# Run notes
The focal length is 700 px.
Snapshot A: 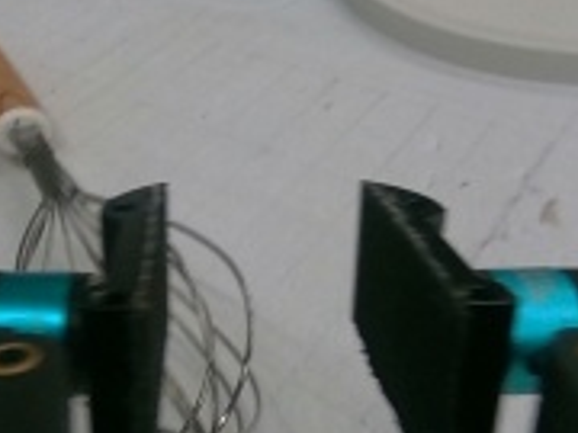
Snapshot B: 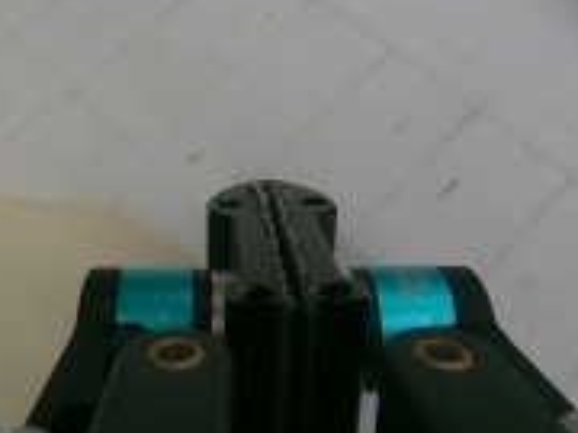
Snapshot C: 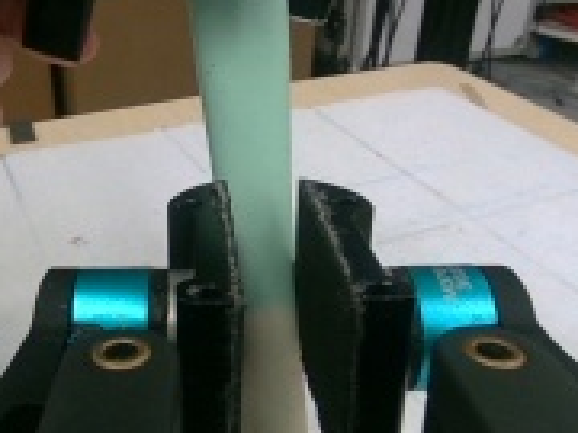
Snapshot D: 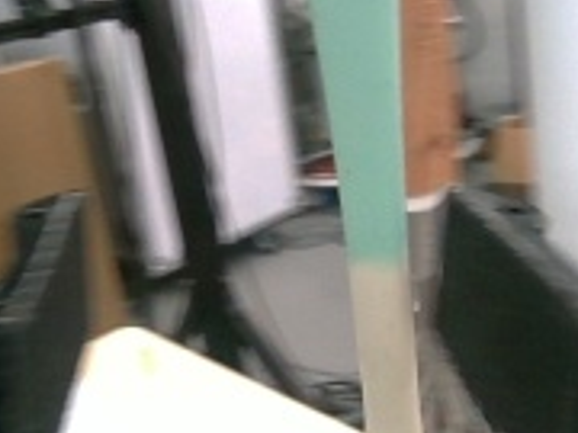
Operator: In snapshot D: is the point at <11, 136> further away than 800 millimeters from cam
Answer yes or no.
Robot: Yes
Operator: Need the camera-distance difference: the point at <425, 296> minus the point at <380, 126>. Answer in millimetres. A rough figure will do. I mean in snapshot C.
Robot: -480 millimeters
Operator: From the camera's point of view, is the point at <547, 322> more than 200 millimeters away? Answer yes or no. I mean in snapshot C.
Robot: Yes
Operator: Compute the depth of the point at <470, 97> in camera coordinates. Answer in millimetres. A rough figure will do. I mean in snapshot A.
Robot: 253 millimeters
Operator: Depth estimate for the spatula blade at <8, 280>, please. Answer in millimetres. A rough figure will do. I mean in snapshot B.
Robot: 113 millimeters
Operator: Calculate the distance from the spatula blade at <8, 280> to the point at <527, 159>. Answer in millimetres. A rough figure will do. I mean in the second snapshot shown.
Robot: 91 millimeters
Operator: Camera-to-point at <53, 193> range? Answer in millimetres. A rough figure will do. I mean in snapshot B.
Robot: 121 millimeters
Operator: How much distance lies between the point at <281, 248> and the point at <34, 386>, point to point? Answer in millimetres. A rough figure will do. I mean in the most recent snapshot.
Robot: 2640 millimeters
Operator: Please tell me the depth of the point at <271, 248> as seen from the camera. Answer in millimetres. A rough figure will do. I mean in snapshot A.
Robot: 204 millimeters
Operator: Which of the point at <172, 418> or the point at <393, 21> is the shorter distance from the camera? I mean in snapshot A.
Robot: The point at <172, 418>
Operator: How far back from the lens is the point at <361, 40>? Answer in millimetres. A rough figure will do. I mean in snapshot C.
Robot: 2163 millimeters
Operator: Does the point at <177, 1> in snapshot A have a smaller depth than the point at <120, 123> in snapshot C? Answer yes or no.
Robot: Yes
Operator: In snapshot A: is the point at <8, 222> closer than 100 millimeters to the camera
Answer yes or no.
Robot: No
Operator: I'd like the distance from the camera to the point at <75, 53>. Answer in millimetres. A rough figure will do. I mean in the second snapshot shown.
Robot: 134 millimeters
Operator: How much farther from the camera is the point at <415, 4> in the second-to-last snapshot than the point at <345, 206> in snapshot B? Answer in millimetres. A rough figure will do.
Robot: 1406 millimeters
